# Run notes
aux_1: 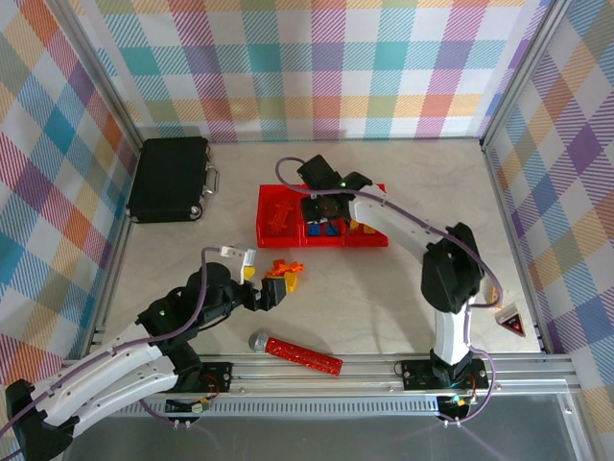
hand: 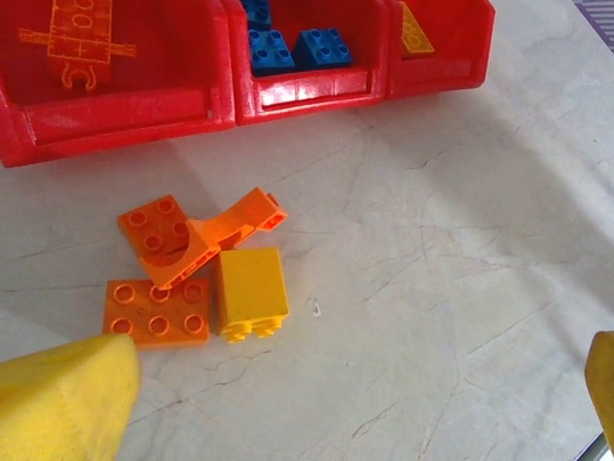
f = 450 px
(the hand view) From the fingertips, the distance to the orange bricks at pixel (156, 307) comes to 16 cm.
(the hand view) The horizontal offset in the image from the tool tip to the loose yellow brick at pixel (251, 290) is 6 cm to the left.
